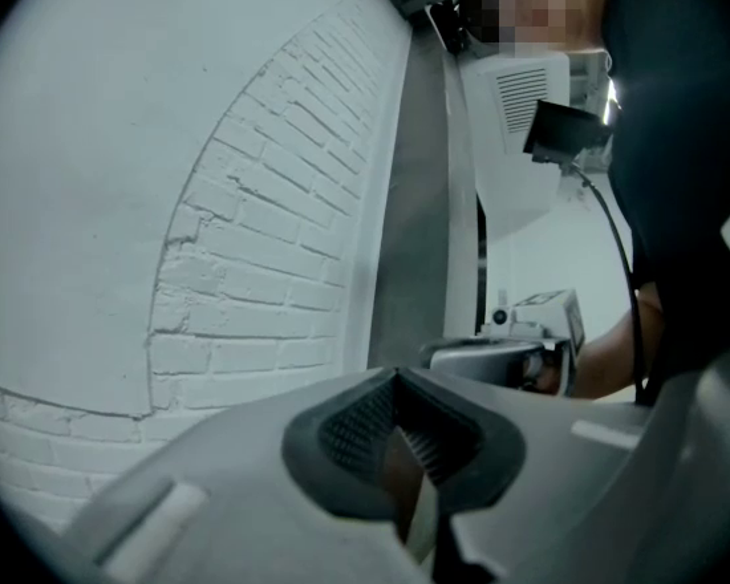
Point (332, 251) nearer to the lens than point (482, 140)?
yep
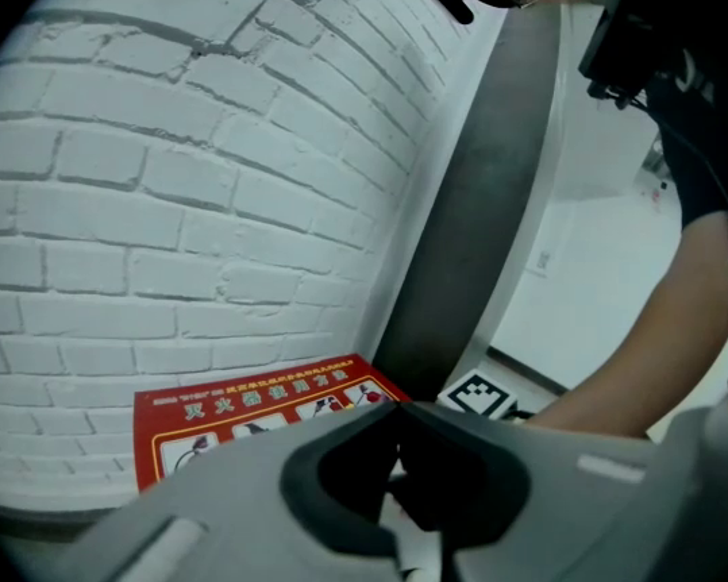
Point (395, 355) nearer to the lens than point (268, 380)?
nope
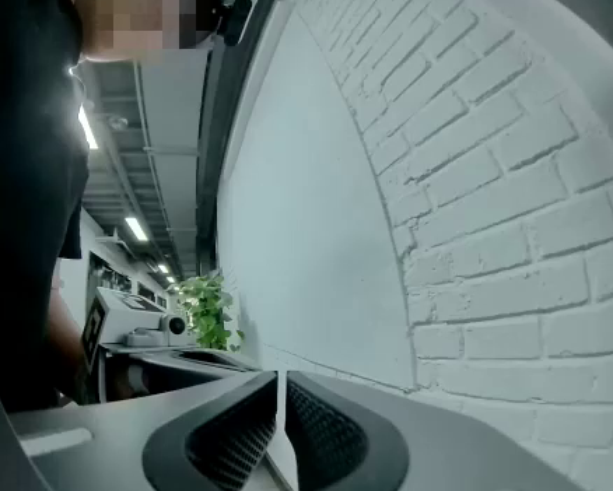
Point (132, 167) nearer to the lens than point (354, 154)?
nope
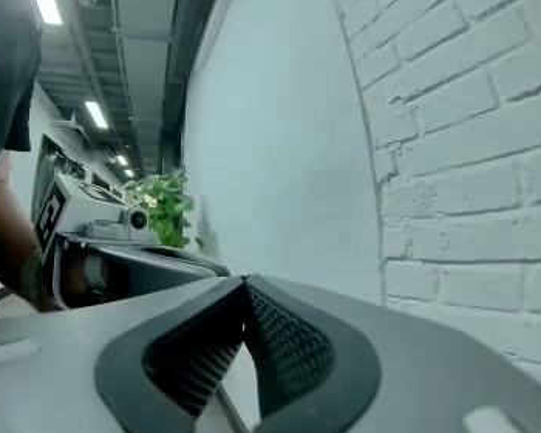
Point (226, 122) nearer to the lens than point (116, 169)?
yep
